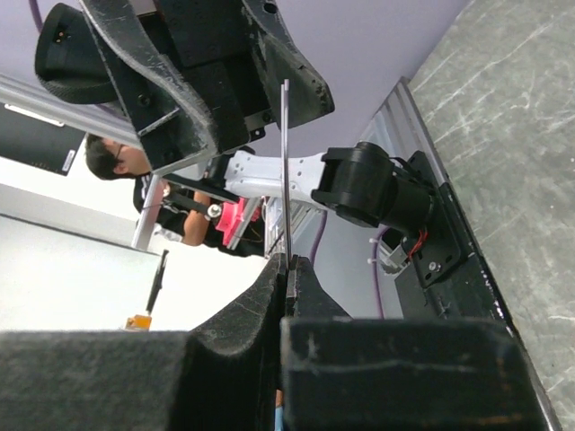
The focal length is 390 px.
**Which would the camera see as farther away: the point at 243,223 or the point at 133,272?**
the point at 133,272

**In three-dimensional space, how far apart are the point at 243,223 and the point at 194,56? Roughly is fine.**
50 inches

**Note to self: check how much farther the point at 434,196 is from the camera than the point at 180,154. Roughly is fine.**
11 inches

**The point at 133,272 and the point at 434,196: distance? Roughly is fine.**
114 inches

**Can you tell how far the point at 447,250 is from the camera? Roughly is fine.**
17 inches

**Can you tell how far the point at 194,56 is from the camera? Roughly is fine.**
9 inches

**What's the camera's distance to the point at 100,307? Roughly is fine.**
111 inches

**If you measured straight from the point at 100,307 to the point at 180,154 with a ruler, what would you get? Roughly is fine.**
118 inches

